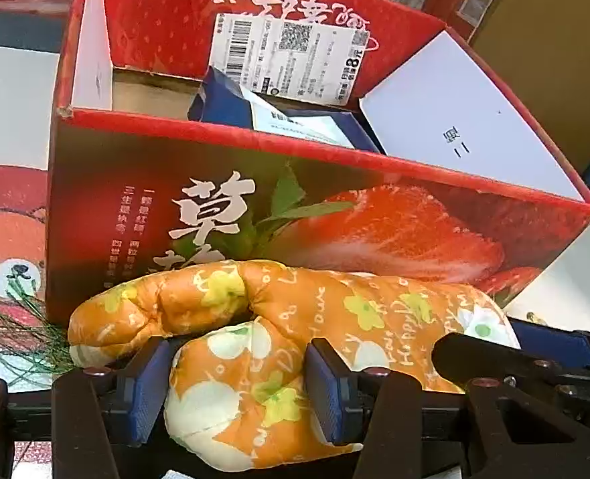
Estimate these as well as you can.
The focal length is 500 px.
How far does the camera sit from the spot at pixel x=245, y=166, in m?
approx. 0.172 metres
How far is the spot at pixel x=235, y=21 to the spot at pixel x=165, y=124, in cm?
approx. 23.7 centimetres
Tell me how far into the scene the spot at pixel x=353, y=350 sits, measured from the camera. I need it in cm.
approx. 16.7 centimetres
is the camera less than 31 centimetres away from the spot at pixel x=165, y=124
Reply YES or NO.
YES
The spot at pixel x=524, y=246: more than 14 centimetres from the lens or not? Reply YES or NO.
YES
